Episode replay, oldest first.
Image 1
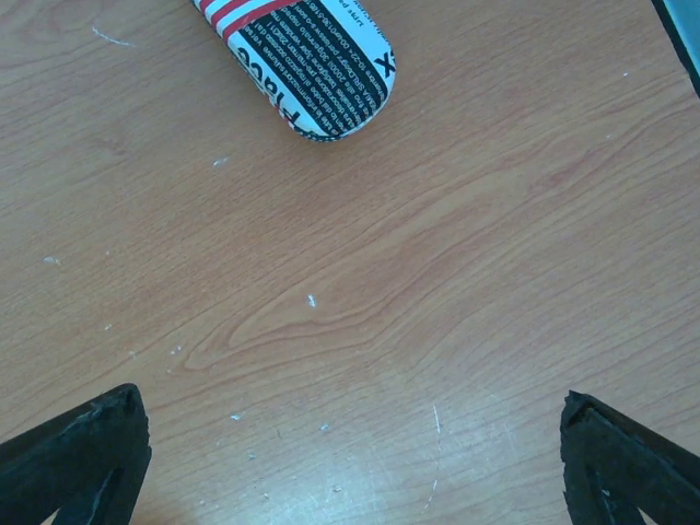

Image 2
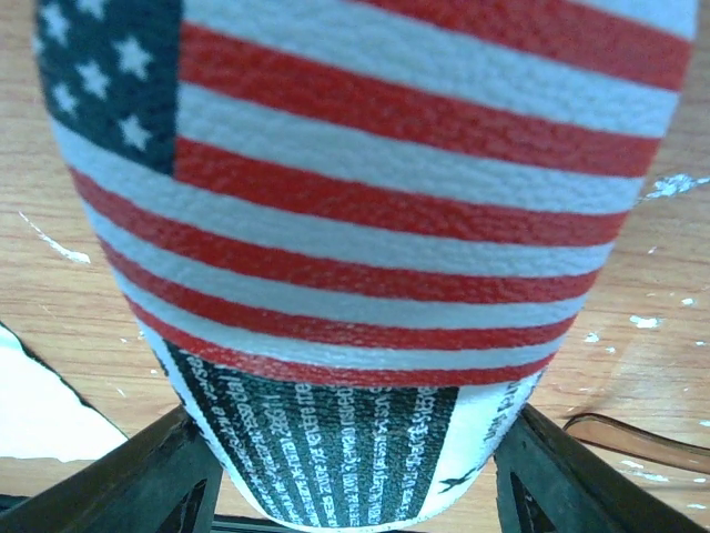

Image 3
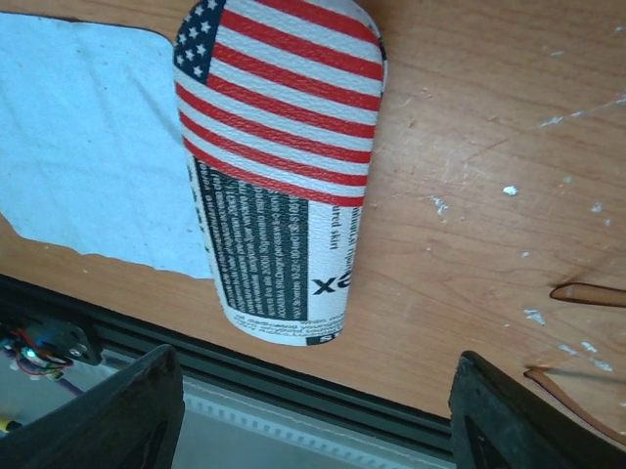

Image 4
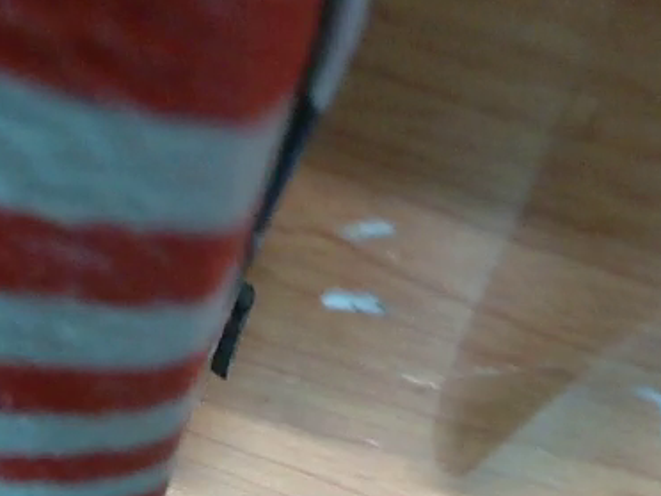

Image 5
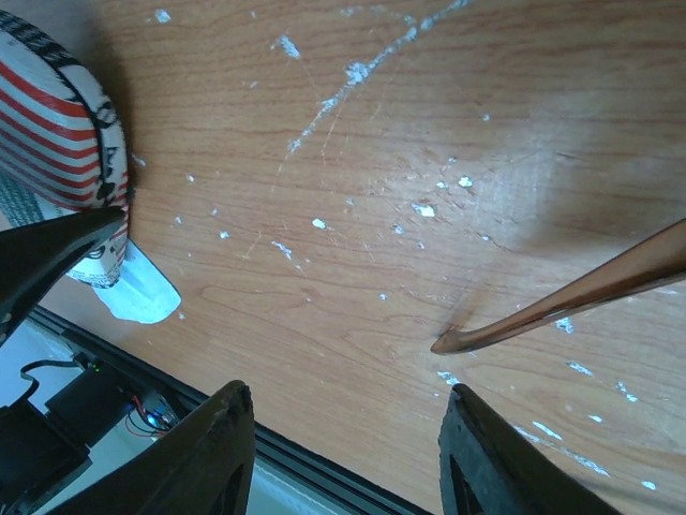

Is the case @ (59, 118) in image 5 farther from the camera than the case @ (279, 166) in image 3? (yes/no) yes
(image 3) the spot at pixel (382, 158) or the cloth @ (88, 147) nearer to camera spot at pixel (382, 158)
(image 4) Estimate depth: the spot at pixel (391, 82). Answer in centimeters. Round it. 5
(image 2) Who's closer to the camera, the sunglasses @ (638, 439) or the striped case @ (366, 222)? striped case
